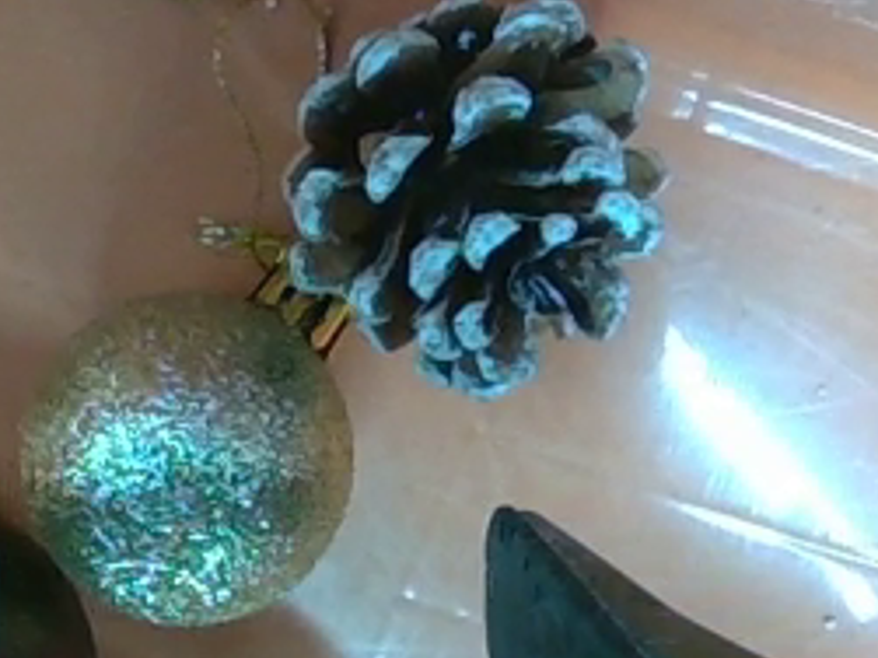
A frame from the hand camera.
Along the viewing direction, how far away is the dark ball at pixel (40, 649)? Report lengths in inches. -> 6.1
Grasp planning: width of the gold glitter ball at pixel (187, 460)? Report lengths in inches. -> 1.4
Give me the depth of the gold glitter ball at pixel (187, 460). Report lengths in inches. -> 5.4
Along the viewing direction, how far away is the frosted pine cone at pixel (470, 187)? Report lengths in inches. -> 5.1
